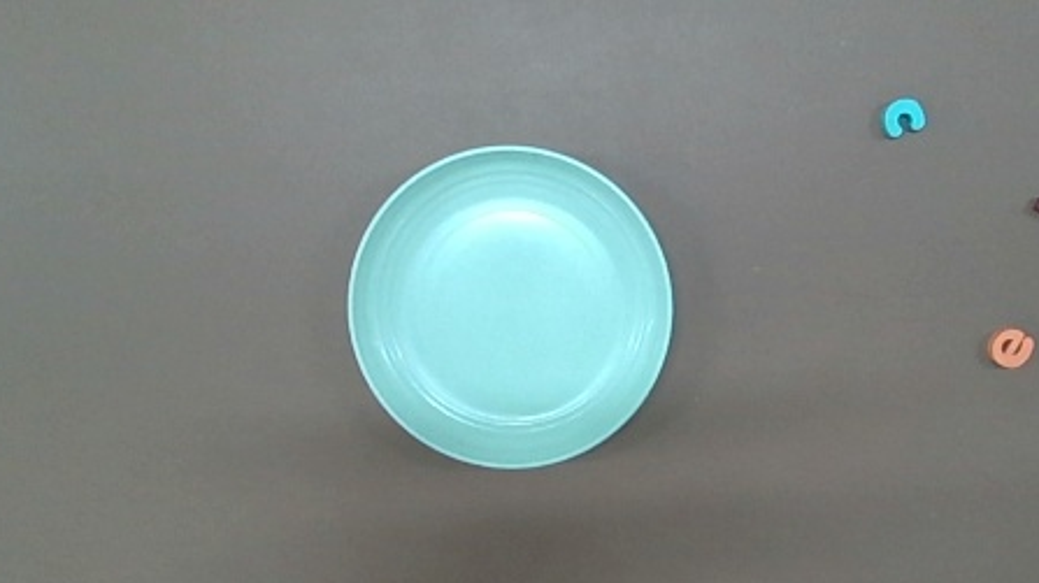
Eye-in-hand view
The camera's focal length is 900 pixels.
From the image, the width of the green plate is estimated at 19.5 centimetres.
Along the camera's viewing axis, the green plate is 56.6 centimetres out.
